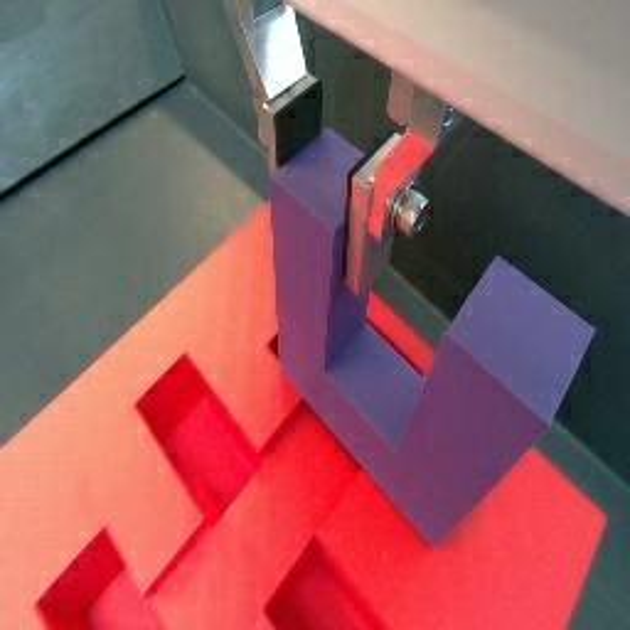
Which lies at the greater depth: the point at <296, 355> or the point at <148, 338>?

Between the point at <296, 355> and the point at <148, 338>, the object deeper in the scene is the point at <148, 338>.

What's the range from the camera to the point at <510, 503>?

From the viewpoint of this photo, the point at <510, 503> is 17.9cm away.

What is the depth value of the point at <591, 424>?

From the viewpoint of this photo, the point at <591, 424> is 23.9cm away.

Can you tell how far the point at <286, 227> is from the camera?

The camera sees the point at <286, 227> at a depth of 14.5cm.

How far is the point at <340, 190> from me, looking through this camera?

The camera is separated from the point at <340, 190> by 13.5cm.

How far away from the viewer does the point at <124, 399> sit?

The distance between the lens and the point at <124, 399> is 20.3cm.

Distance between the point at <510, 503> and the point at <124, 399> please

The straight-line distance between the point at <510, 503> and the point at <124, 399> is 19.7cm.

